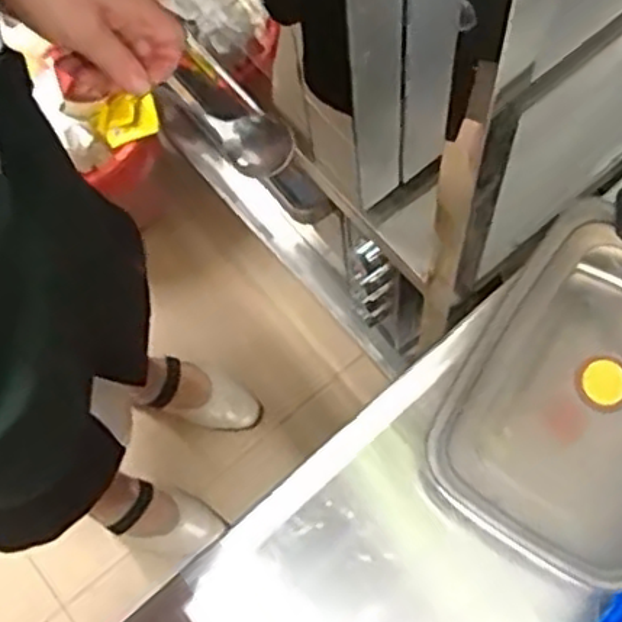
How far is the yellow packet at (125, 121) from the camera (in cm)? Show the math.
Edge pixels: (92, 129), (156, 106)
Actual span ~ 9.7 cm
Apparent span = sqrt((156 - 92)**2 + (129 - 106)**2) = 68 px
Focal length ~ 830 px
Distance from the camera = focal length * actual span / apparent span = 830 * 9.7 / 68 = 118.4 cm
